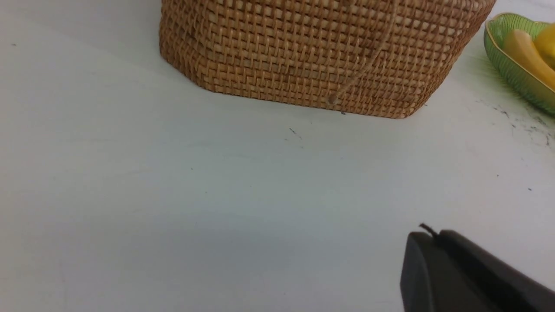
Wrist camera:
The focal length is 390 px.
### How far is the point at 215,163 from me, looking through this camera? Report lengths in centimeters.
27.2 cm

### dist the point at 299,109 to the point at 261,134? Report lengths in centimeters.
5.4 cm

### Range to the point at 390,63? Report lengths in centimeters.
30.2 cm

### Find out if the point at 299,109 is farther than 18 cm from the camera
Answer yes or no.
yes

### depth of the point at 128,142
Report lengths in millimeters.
261 mm

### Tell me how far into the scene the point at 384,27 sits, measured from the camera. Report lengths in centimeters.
28.1 cm

